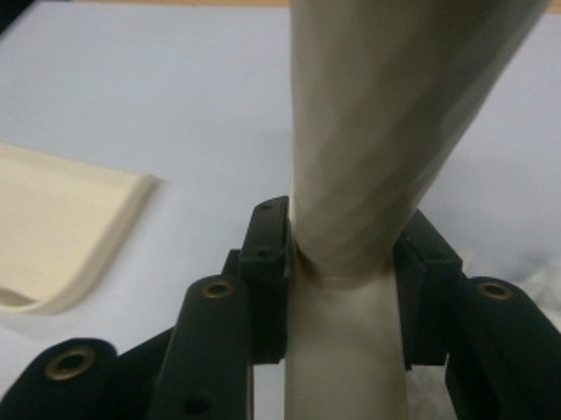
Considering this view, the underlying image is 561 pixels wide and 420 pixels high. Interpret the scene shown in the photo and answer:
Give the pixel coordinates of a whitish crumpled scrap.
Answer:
(556, 289)

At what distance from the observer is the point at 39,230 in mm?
252

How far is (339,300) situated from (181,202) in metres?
0.175

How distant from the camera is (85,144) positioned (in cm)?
28.7

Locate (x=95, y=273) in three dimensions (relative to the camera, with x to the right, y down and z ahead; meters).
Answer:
(-0.105, 0.036, 0.220)

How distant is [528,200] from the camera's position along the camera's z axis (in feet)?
0.624

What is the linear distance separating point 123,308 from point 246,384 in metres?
0.183

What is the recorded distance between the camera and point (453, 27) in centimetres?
3.4

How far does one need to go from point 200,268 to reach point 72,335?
0.255 feet

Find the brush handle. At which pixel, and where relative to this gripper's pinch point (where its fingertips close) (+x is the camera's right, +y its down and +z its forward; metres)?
(381, 132), offset (-0.001, -0.016, -0.066)

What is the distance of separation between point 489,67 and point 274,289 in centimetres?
5.5

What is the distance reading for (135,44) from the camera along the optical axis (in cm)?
33.9

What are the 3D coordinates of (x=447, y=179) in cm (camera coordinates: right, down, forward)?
(9.3, -1.7, 20.6)

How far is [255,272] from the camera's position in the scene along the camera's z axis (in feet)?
0.255

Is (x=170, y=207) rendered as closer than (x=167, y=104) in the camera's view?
Yes

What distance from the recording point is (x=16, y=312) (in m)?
0.205

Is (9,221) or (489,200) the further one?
(9,221)

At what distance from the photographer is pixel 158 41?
33.4 centimetres
